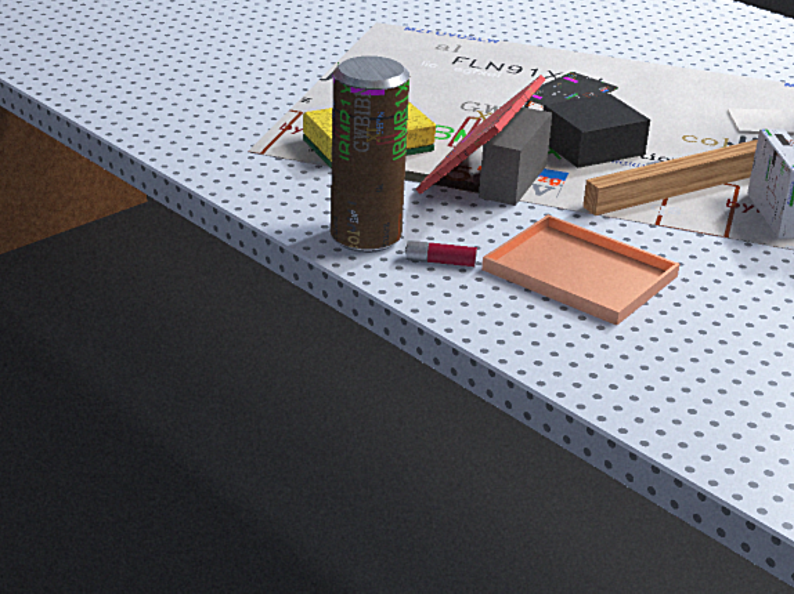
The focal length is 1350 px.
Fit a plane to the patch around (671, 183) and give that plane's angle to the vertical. 0 deg
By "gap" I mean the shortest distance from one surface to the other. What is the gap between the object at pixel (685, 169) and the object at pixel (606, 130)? 5 cm
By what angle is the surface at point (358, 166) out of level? 90 deg
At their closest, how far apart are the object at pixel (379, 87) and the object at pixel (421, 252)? 1 cm
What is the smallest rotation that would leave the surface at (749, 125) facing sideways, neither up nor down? 88 deg
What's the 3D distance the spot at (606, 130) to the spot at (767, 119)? 19 cm
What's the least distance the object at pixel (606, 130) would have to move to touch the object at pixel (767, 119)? 10 cm
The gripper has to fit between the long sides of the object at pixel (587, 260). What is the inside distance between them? 8 cm
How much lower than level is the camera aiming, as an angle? 32 deg
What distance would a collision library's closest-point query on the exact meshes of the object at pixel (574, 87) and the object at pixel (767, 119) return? 10 cm
